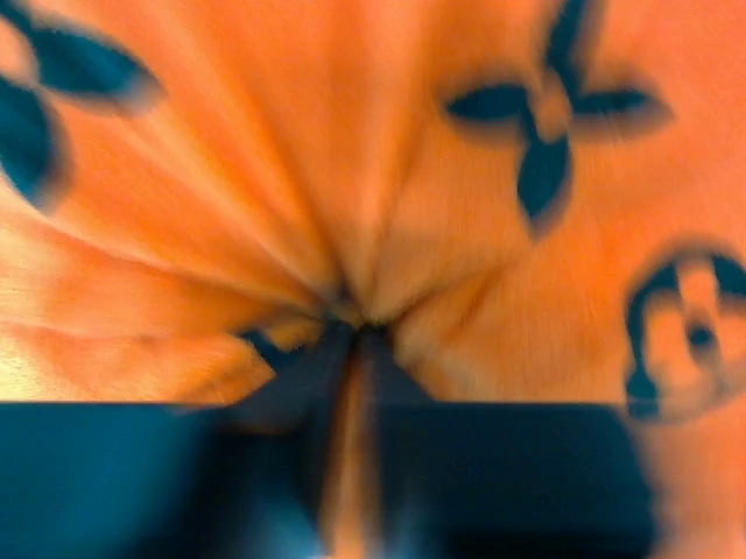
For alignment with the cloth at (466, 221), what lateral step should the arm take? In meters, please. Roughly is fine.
right: 0.03 m

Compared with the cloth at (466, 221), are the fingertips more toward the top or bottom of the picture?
bottom

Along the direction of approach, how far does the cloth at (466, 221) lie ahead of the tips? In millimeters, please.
6 mm

